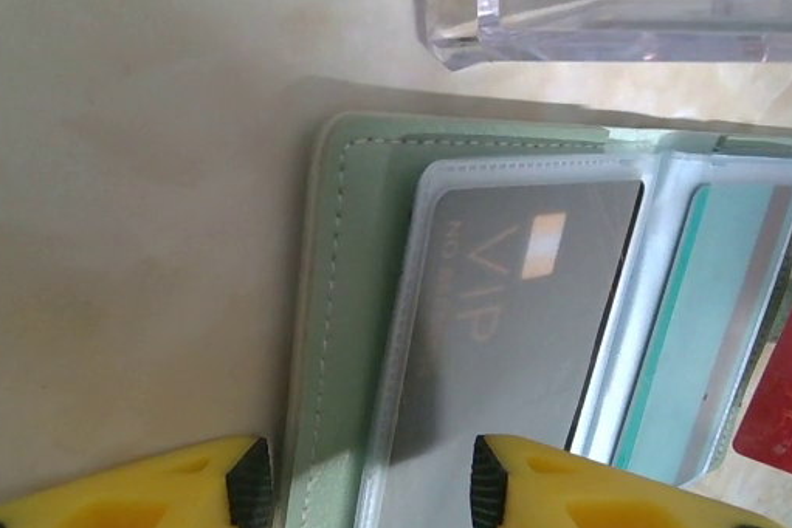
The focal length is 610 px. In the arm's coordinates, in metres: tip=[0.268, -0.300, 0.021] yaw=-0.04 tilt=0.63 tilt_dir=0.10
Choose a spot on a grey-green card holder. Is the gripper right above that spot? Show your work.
Grey-green card holder: at (343, 325)
Going straight down, the gripper lands at: (362, 455)
Offset right in the image ≈ -0.002 m
Offset up in the image ≈ 0.023 m
Image right, in the arm's axes = (cos(yaw), sin(yaw)) = (cos(-0.04), sin(-0.04)) = (0.999, -0.040)
Image up, in the arm's axes = (-sin(yaw), cos(yaw)) = (0.040, 0.999)
Move = offset right × image right + offset up × image up = -0.002 × (0.999, -0.040) + 0.023 × (0.040, 0.999) = (-0.001, 0.023) m
Target = tip + move = (0.268, -0.300) + (-0.001, 0.023) = (0.267, -0.277) m
Distance to move = √((-0.001)² + 0.023²) = 0.023 m
Lined up (within 0.02 m)? 0.023 ≥ 0.02, so no
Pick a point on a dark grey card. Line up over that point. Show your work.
Dark grey card: at (515, 312)
Going straight down, the gripper lands at: (362, 455)
Offset right in the image ≈ 0.030 m
Offset up in the image ≈ 0.017 m
Image right, in the arm's axes = (cos(yaw), sin(yaw)) = (cos(-0.04), sin(-0.04)) = (0.999, -0.040)
Image up, in the arm's axes = (-sin(yaw), cos(yaw)) = (0.040, 0.999)
Move = offset right × image right + offset up × image up = 0.030 × (0.999, -0.040) + 0.017 × (0.040, 0.999) = (0.031, 0.016) m
Target = tip + move = (0.268, -0.300) + (0.031, 0.016) = (0.299, -0.284) m
Distance to move = √(0.031² + 0.016²) = 0.035 m
Already lined up (within 0.02 m)? 0.035 ≥ 0.02, so no
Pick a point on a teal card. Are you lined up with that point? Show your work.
Teal card: at (715, 325)
Going straight down, the gripper lands at: (362, 455)
Offset right in the image ≈ 0.110 m
Offset up in the image ≈ -0.011 m, ignoring height (the point only appears above the landing spot because of the viewpoint)
Image right, in the arm's axes = (cos(yaw), sin(yaw)) = (cos(-0.04), sin(-0.04)) = (0.999, -0.040)
Image up, in the arm's axes = (-sin(yaw), cos(yaw)) = (0.040, 0.999)
Move = offset right × image right + offset up × image up = 0.110 × (0.999, -0.040) + (-0.011) × (0.040, 0.999) = (0.109, -0.015) m
Target = tip + move = (0.268, -0.300) + (0.109, -0.015) = (0.377, -0.315) m
Distance to move = √(0.109² + (-0.015)²) = 0.110 m
Lined up (within 0.02 m)? 0.110 ≥ 0.02, so no
